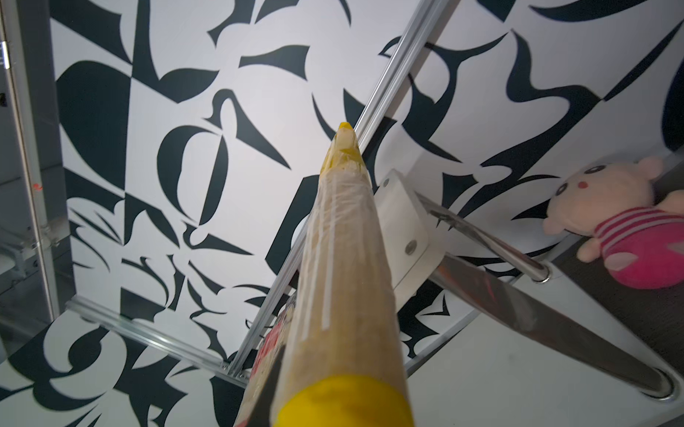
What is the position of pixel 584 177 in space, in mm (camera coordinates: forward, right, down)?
(388, 358, -50)

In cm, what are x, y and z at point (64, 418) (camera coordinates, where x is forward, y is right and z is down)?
(55.6, -67.8, 47.0)

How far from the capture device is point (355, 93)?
406 millimetres

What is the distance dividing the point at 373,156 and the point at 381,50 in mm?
153

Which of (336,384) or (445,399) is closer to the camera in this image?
(336,384)

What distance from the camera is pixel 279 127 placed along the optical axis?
439 mm

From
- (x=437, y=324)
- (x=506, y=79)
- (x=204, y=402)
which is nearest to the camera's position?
(x=506, y=79)

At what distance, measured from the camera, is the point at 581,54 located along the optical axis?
0.367 meters

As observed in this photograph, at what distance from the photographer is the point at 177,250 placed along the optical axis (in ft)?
1.938

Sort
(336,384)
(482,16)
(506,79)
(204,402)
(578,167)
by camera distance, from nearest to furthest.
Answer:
(336,384), (482,16), (506,79), (578,167), (204,402)

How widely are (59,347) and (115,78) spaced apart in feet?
2.376

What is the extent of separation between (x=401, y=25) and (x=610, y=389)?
0.482 m

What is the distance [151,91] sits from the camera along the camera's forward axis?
0.423 m

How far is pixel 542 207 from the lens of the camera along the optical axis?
469 millimetres

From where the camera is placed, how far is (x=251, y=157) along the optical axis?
46.9cm

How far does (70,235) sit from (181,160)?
0.427m

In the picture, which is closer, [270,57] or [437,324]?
[270,57]

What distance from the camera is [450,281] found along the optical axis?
0.675ft

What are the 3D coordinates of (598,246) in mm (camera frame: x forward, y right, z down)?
(358, 350, 43)

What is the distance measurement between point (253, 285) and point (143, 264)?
29.9 cm

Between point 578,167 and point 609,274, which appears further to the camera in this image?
point 578,167

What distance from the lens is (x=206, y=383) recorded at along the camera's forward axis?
0.761 meters

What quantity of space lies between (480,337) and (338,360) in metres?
0.471
